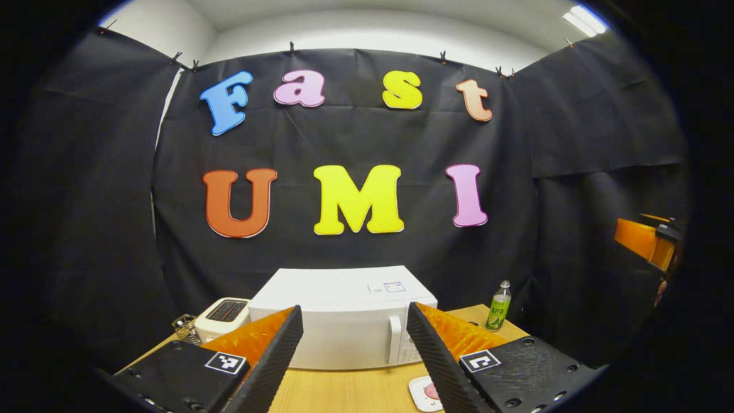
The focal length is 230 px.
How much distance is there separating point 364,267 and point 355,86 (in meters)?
0.82

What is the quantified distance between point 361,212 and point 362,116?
1.420ft

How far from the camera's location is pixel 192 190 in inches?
27.00

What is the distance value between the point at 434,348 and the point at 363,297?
0.39 meters

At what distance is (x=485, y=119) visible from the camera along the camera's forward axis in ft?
2.90

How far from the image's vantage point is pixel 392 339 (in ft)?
1.30

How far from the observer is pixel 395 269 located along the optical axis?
65.9 centimetres

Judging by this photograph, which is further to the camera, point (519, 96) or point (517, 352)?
point (519, 96)

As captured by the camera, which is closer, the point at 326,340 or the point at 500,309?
the point at 326,340

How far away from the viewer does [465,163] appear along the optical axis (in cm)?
85.7

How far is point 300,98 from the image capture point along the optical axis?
794 mm

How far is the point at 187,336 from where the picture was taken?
360 mm

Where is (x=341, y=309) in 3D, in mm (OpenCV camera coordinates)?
(-47, 224, 395)

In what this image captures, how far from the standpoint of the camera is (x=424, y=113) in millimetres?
866

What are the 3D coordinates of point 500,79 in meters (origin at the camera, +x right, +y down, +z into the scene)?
(0.770, -0.817, 0.926)

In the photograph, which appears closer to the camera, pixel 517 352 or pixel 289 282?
pixel 517 352

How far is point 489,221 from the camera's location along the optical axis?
34.02 inches

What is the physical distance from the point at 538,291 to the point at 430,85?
1222 mm

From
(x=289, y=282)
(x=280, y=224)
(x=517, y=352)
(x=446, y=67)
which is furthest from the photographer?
(x=446, y=67)

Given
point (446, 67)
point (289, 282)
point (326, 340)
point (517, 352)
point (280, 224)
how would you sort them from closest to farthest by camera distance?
point (517, 352)
point (326, 340)
point (289, 282)
point (280, 224)
point (446, 67)

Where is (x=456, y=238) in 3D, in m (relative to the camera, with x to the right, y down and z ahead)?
(0.350, 0.142, 0.834)

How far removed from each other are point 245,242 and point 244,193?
206 millimetres

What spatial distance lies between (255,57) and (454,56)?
103.1cm
